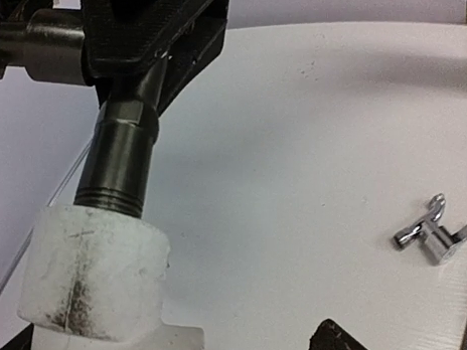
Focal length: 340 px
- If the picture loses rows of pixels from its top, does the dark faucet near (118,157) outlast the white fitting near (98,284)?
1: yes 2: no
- 2: no
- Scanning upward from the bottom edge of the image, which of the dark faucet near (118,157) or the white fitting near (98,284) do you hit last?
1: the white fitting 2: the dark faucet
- 2: the dark faucet
